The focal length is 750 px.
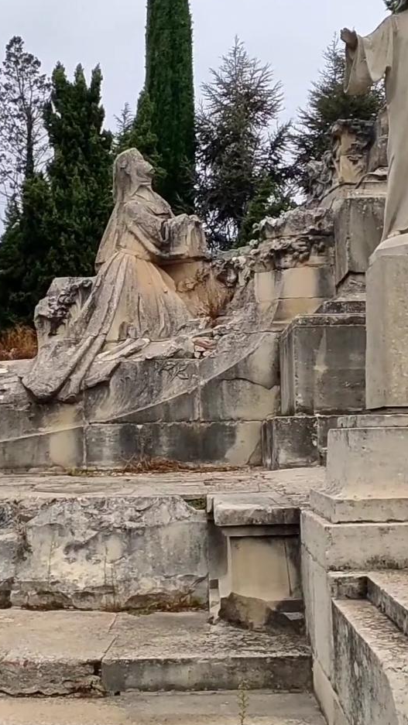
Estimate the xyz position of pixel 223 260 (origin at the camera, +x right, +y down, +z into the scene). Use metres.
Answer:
(0.25, -1.31, 9.58)

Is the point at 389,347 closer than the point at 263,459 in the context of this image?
Yes

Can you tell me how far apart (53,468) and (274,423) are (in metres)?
2.08

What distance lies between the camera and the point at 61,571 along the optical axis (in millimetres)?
3801

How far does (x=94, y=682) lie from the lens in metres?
3.03

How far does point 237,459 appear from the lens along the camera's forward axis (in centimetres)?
659

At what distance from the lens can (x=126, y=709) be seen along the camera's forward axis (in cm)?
287

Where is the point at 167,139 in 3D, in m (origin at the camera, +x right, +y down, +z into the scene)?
(-1.24, -7.61, 25.42)

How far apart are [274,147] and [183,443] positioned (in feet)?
73.6

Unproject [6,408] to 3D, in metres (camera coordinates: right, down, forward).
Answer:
(-1.81, 0.43, 6.81)

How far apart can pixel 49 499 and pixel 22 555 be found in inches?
13.1

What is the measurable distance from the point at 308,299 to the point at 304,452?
6.58 feet

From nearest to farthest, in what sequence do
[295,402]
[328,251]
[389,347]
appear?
[389,347] → [295,402] → [328,251]

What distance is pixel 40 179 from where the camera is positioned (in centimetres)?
2164

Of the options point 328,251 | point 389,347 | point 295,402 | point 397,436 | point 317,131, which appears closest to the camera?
point 397,436

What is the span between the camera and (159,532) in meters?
3.86

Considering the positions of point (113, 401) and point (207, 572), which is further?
point (113, 401)

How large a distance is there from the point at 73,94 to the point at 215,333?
666 inches

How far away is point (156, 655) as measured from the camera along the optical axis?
3055mm

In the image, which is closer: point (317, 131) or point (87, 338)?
point (87, 338)

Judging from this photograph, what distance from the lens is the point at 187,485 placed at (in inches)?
190

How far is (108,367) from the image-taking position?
696 centimetres

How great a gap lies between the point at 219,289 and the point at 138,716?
6.92 meters
